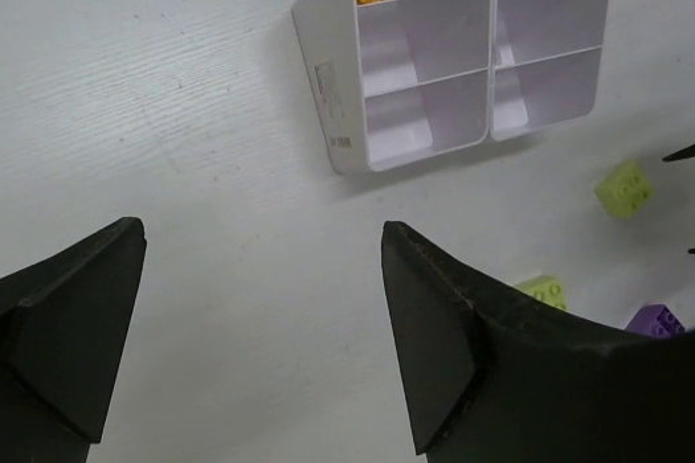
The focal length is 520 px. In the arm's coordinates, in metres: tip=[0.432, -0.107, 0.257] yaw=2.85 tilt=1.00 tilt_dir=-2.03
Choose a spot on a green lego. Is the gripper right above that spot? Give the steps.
Green lego: at (625, 189)
Spot straight below the gripper: (191, 228)
Offset right in the picture ≈ 0.372 m
Offset up in the picture ≈ 0.033 m
Picture right, in the arm's axes = (cos(yaw), sin(yaw)) = (cos(2.85), sin(2.85)) = (-0.958, 0.287)
Picture up, in the arm's axes = (-sin(yaw), cos(yaw)) = (-0.287, -0.958)
Move = offset right × picture right + offset up × picture up = 0.372 × (-0.958, 0.287) + 0.033 × (-0.287, -0.958) = (-0.366, 0.075) m
Target = tip + move = (0.432, -0.107) + (-0.366, 0.075) = (0.066, -0.032) m
Distance to move = √((-0.366)² + 0.075²) = 0.374 m
Lined up (within 0.02 m)? 0.374 ≥ 0.02, so no
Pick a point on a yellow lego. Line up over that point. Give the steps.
Yellow lego: at (546, 287)
Spot straight below the gripper: (191, 228)
Offset right in the picture ≈ 0.292 m
Offset up in the picture ≈ -0.049 m
Picture right, in the arm's axes = (cos(yaw), sin(yaw)) = (cos(2.85), sin(2.85)) = (-0.958, 0.287)
Picture up, in the arm's axes = (-sin(yaw), cos(yaw)) = (-0.287, -0.958)
Move = offset right × picture right + offset up × picture up = 0.292 × (-0.958, 0.287) + (-0.049) × (-0.287, -0.958) = (-0.266, 0.131) m
Target = tip + move = (0.432, -0.107) + (-0.266, 0.131) = (0.166, 0.024) m
Distance to move = √((-0.266)² + 0.131²) = 0.297 m
Lined up before moving (within 0.02 m)? 0.297 ≥ 0.02, so no
